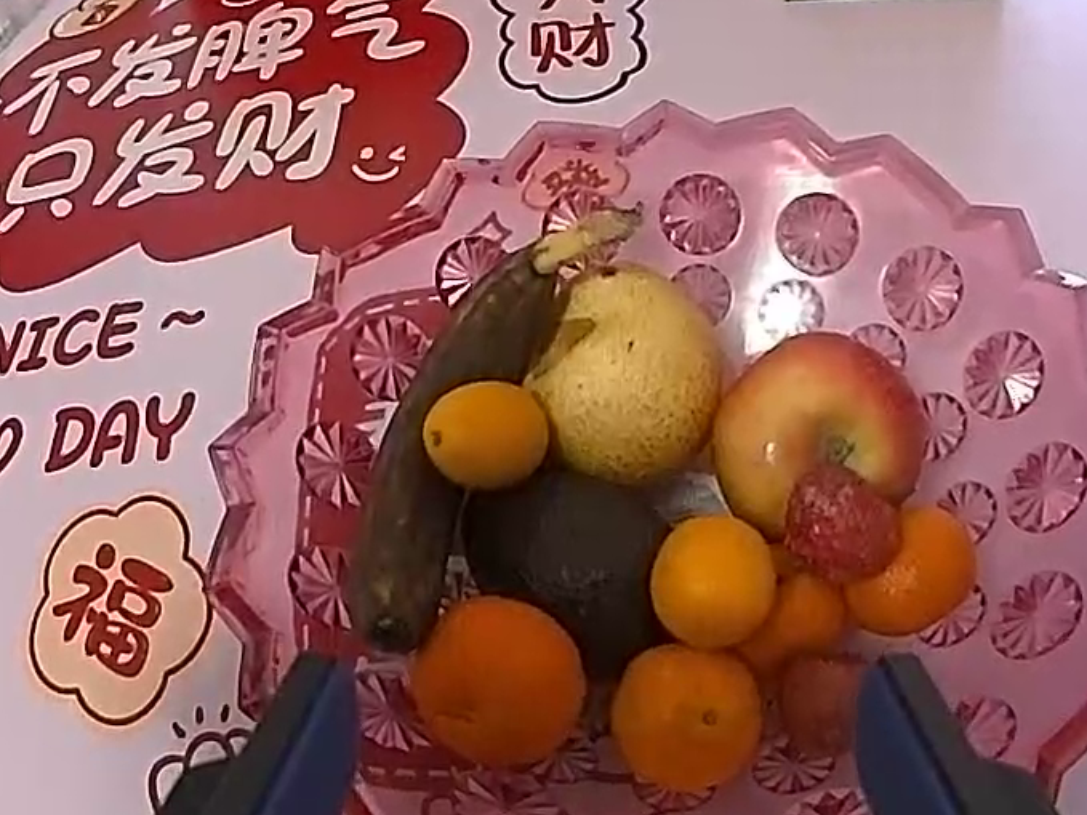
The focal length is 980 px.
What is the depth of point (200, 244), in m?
0.428
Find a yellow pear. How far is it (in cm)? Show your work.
Pixel: (628, 380)
Edges: (586, 475), (674, 281)
Size in the image = sqrt((674 - 586)^2 + (475 - 281)^2) = 213 px
Physical size ≈ 6.5 cm
Depth = focal length * physical size / size in the image = 980 * 6.5 / 213 = 29.9 cm
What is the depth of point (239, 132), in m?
0.473
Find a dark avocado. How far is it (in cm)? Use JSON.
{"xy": [572, 556], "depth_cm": 26.6}
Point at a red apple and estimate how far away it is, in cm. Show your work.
Pixel: (820, 428)
Edges: (710, 459), (917, 400)
Size in the image = sqrt((917 - 710)^2 + (459 - 400)^2) = 215 px
Physical size ≈ 6.4 cm
Depth = focal length * physical size / size in the image = 980 * 6.4 / 215 = 29.2 cm
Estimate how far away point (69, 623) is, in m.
0.323
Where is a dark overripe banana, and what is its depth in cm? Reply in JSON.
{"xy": [409, 530], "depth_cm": 26.2}
